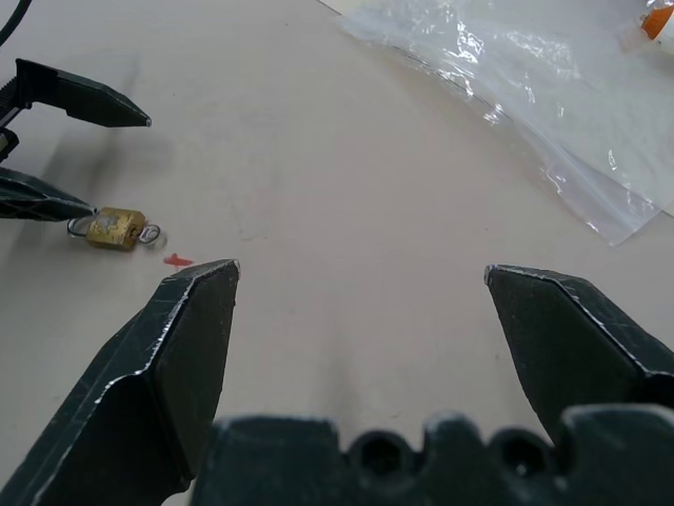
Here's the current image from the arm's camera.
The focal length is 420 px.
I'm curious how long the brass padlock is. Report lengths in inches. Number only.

2.1

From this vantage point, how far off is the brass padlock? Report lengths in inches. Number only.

8.6

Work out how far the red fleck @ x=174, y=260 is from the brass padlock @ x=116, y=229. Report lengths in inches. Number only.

1.4

